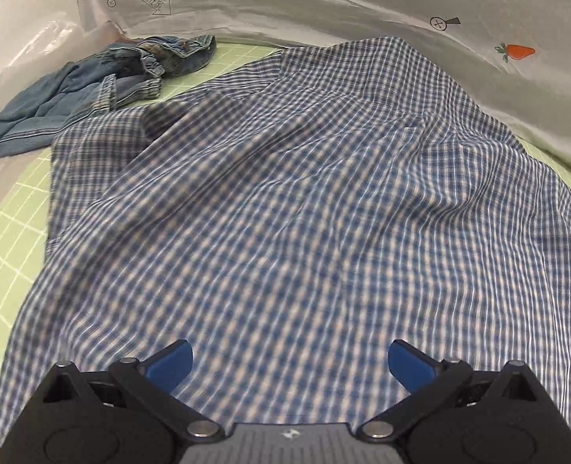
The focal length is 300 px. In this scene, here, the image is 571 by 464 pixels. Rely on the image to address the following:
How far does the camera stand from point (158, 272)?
19.8cm

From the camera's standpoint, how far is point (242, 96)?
1.141 ft

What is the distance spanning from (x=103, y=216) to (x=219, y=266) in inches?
4.04

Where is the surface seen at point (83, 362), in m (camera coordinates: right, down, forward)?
(-0.137, 0.081, 0.152)

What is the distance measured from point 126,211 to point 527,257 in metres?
0.39

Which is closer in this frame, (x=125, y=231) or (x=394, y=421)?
(x=394, y=421)

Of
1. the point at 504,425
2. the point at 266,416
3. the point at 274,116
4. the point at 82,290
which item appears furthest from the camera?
the point at 274,116

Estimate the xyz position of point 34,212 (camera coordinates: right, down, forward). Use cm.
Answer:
(-28.3, -3.6, 25.0)

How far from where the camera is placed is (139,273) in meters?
0.20

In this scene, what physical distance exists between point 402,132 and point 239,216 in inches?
7.87

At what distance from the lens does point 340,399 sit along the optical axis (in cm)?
15.8

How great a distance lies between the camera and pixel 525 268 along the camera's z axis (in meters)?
0.24

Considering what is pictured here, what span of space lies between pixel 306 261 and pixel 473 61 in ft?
1.56

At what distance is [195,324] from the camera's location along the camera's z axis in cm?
18.5

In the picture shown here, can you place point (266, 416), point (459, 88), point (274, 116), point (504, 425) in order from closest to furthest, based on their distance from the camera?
point (504, 425) → point (266, 416) → point (274, 116) → point (459, 88)

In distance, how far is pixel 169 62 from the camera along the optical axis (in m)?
0.38

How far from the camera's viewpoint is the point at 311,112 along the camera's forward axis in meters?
0.31

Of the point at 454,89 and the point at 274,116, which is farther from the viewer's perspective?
the point at 454,89

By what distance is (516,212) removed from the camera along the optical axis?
0.898 feet

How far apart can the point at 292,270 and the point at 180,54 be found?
0.37m

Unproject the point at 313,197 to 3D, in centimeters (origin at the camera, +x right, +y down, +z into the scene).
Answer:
(2.4, -2.9, 24.8)

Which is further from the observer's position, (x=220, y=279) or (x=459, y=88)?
(x=459, y=88)

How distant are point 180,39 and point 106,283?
1.333 feet
